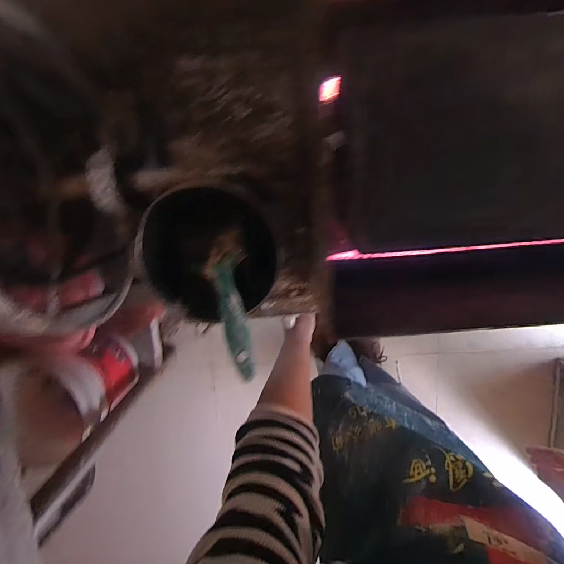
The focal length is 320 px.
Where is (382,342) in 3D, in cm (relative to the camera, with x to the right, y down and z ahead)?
(33.5, 20.2, 107.0)

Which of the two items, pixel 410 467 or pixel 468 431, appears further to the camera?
pixel 468 431

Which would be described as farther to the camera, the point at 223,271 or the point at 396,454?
the point at 396,454

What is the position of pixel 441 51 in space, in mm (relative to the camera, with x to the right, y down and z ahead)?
(135, -195, 272)

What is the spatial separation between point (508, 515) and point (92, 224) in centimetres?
68.6

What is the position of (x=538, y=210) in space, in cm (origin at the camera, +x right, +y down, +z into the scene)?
(21.9, -6.1, 27.3)

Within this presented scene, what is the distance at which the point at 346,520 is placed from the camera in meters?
0.48

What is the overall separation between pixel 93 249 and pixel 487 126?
45.2 cm

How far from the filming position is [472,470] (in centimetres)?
48.1

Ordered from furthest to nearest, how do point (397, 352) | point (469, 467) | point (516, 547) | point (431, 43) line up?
point (397, 352)
point (469, 467)
point (516, 547)
point (431, 43)

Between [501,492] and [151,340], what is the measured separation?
2.763 feet

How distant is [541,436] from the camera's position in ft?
3.76

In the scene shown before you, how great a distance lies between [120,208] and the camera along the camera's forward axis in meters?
0.33

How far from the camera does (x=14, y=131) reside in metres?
0.29

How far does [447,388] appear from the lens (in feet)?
3.75

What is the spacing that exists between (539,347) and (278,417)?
1.14m

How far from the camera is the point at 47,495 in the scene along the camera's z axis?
519mm

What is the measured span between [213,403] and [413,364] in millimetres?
711

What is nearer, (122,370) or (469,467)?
(469,467)

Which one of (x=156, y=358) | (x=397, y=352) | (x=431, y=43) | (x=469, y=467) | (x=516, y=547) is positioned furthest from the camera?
(x=397, y=352)

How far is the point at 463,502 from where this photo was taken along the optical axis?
47.2 centimetres

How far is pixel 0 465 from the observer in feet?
1.18

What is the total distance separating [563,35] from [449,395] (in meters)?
1.14
